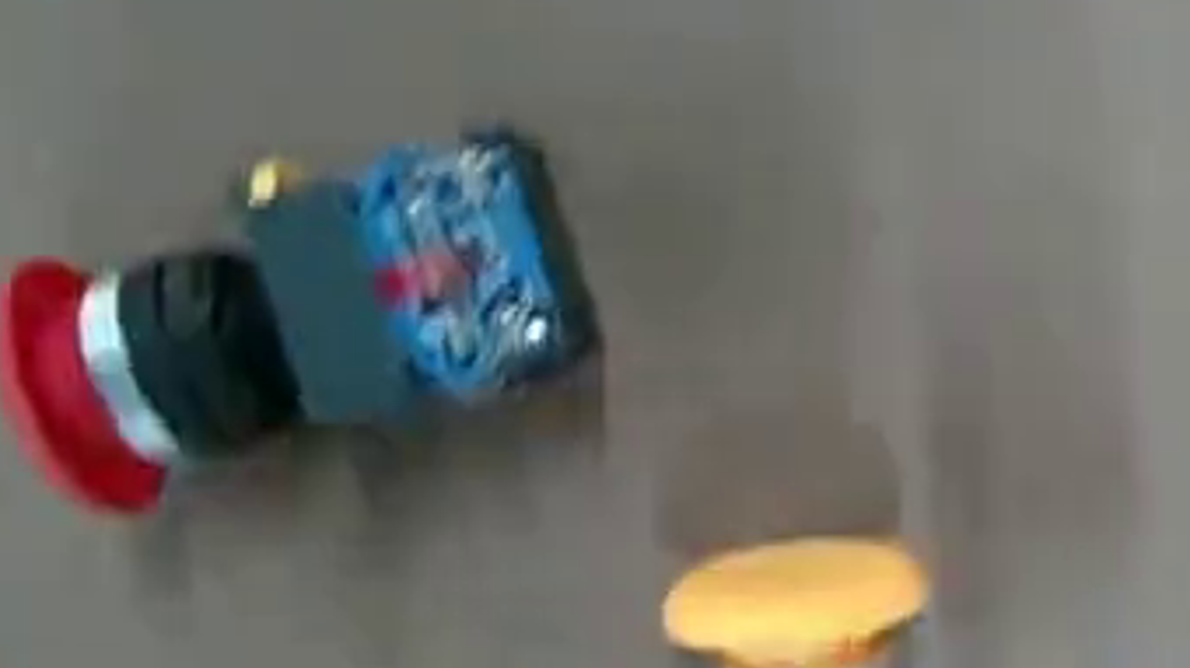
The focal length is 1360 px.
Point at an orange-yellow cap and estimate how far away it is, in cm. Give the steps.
Pixel: (806, 603)
Endpoints: (666, 606), (925, 606)
Span in the image = 925 − 666 = 259 px
Actual span ≈ 3.6 cm
Distance = focal length × actual span / span in the image = 1360 × 3.6 / 259 = 18.9 cm
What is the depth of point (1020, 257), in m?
0.20
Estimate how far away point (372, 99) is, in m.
0.21
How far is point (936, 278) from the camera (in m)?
0.20
